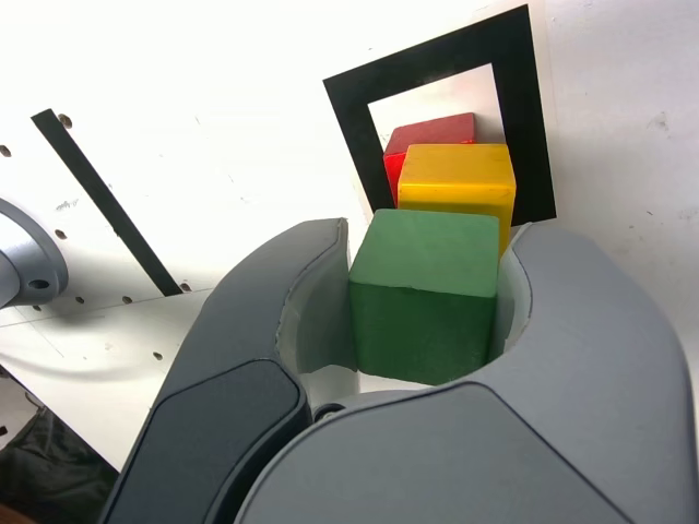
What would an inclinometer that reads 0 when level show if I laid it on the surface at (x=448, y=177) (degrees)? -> 85°
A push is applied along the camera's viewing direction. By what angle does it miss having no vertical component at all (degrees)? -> 52°
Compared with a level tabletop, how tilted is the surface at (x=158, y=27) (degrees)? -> 0°
